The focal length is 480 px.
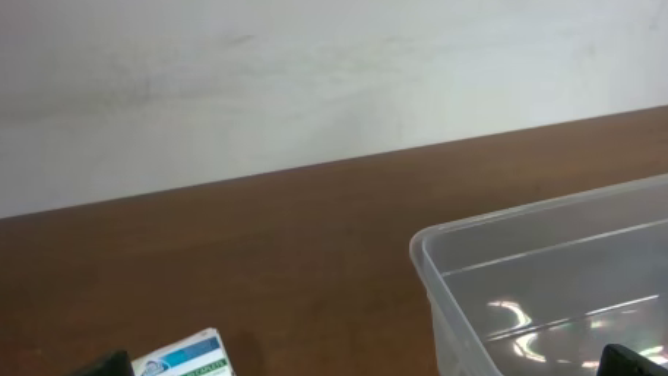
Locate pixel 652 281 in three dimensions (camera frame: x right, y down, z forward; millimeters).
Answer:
(228, 67, 318)

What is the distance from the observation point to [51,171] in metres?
0.596

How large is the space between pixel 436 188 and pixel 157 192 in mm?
352

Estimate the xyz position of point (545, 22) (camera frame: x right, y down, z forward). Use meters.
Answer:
(0.266, -0.208, 0.583)

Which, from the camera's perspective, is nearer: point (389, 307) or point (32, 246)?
point (389, 307)

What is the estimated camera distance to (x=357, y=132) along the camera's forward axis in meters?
0.616

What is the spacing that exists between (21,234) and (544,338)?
0.568m

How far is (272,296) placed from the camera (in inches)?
15.80

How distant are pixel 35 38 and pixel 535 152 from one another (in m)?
0.579

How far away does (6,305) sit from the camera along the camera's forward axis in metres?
0.447

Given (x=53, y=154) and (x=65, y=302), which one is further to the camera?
(x=53, y=154)

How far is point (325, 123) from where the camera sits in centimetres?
60.7

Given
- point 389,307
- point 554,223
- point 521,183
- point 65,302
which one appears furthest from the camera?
point 521,183

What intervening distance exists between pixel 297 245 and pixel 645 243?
0.295 m

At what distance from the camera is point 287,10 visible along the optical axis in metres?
0.548

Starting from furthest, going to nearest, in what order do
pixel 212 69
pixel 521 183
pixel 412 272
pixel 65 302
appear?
pixel 212 69 > pixel 521 183 > pixel 65 302 > pixel 412 272

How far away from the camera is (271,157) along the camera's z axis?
618 mm

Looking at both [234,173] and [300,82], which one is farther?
[234,173]

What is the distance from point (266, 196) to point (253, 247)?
10.6 cm

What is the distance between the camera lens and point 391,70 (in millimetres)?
588

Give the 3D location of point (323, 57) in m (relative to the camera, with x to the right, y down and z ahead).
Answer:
(-0.011, -0.154, 0.573)

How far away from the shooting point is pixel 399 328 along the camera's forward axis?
345 mm

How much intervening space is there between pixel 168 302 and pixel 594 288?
33.8 cm
